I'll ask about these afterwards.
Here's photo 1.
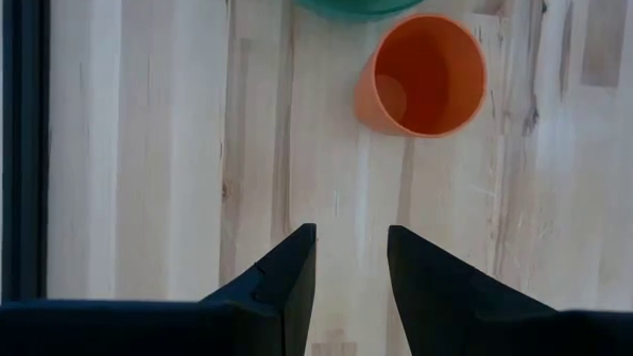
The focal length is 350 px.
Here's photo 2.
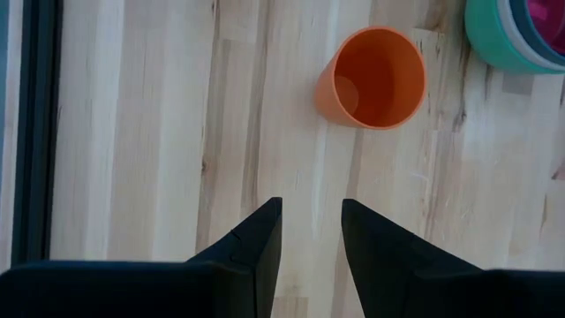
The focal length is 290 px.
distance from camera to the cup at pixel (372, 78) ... 0.287 m.
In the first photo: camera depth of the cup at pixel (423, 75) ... 0.286 m.
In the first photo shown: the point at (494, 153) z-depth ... 0.338 m.
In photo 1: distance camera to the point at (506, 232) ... 0.345 m.
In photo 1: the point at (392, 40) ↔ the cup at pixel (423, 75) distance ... 0.057 m.
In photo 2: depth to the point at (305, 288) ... 0.331 m.
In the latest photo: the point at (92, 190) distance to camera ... 0.287 m.
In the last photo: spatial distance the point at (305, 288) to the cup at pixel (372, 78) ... 0.244 m.
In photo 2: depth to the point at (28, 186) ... 0.268 m.
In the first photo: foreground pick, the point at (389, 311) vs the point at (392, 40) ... The point at (392, 40).
